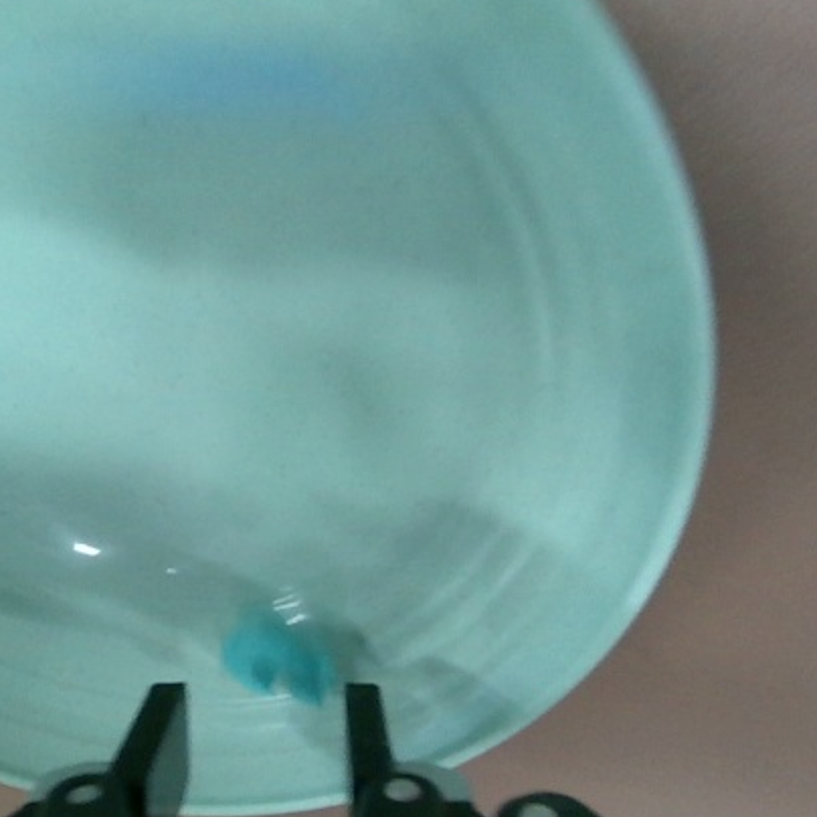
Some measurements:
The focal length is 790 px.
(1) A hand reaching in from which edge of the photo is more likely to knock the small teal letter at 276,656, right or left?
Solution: left
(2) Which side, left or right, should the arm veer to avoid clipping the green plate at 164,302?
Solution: right
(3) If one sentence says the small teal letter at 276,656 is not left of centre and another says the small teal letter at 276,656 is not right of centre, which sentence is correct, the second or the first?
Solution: the second
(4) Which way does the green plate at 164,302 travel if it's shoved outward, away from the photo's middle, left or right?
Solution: left
